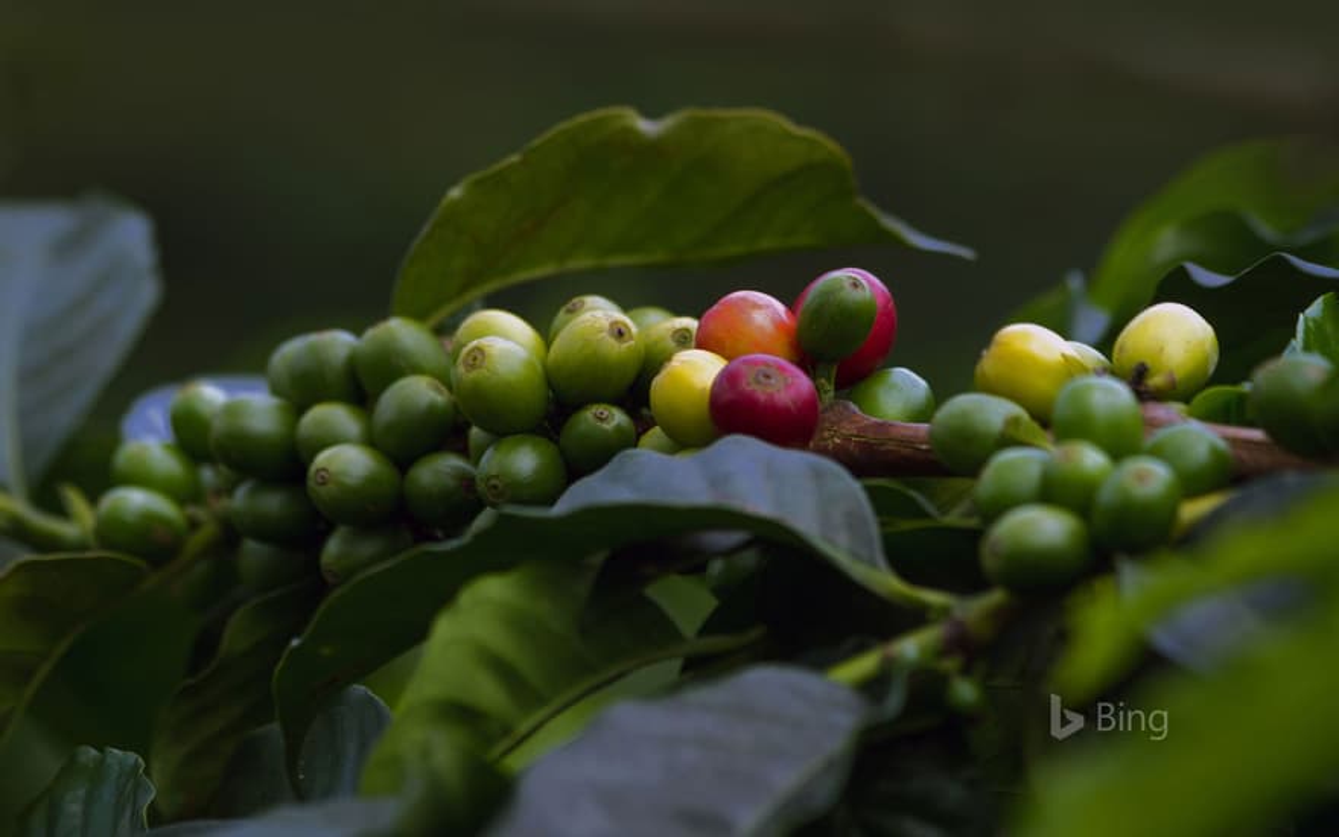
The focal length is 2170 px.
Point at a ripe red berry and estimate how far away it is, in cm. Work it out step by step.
Position in the image: (877, 330)
Opposite edges: (861, 270), (868, 376)
Size in pixels = √((868 − 861)² + (376 − 270)²) = 106 px
Physical size ≈ 1.6 cm
Depth = focal length × physical size / size in pixels = 2170 × 1.6 / 106 = 32.8 cm
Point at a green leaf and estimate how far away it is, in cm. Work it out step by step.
Position in the image: (580, 533)
Opposite edges: (288, 652), (845, 474)
Size in pixels = √((845 − 288)² + (652 − 474)²) = 585 px
Physical size ≈ 7.5 cm
Depth = focal length × physical size / size in pixels = 2170 × 7.5 / 585 = 27.8 cm
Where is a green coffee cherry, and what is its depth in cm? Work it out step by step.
Position in the image: (1036, 548)
Opposite edges: (982, 556), (1088, 541)
Size in pixels = √((1088 − 982)² + (556 − 541)²) = 107 px
Physical size ≈ 1.3 cm
Depth = focal length × physical size / size in pixels = 2170 × 1.3 / 107 = 26.4 cm
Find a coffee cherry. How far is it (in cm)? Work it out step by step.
Position in the image: (764, 400)
Opposite edges: (712, 384), (817, 416)
Size in pixels = √((817 − 712)² + (416 − 384)²) = 110 px
Physical size ≈ 1.5 cm
Depth = focal length × physical size / size in pixels = 2170 × 1.5 / 110 = 29.6 cm
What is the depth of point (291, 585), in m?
0.366
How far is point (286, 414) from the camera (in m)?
0.357
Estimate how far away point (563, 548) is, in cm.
28.1
